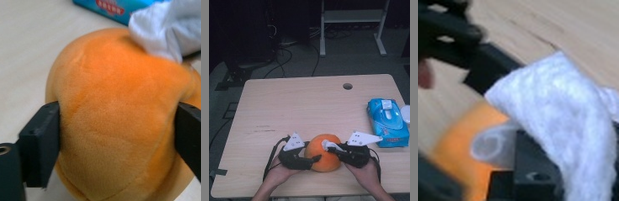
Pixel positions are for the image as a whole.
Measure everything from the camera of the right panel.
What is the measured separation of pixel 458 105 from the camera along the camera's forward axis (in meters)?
0.333

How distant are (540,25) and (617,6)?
8.6 centimetres

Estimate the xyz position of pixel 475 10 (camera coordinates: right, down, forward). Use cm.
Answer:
(-4.9, -10.3, 47.8)

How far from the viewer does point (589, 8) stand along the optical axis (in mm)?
440

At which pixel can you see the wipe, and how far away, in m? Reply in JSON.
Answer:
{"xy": [580, 165], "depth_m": 0.080}

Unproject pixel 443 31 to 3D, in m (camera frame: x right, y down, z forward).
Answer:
(-0.032, -0.029, 0.176)

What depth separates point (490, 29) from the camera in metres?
0.431

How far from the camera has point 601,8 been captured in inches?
17.19

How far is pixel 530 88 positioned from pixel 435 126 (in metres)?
0.229

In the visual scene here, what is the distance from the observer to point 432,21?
0.175 meters

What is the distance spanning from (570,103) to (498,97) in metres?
0.022

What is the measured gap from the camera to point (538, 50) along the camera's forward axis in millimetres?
383

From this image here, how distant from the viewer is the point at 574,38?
1.287 feet

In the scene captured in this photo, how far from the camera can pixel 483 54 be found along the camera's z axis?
7.04 inches
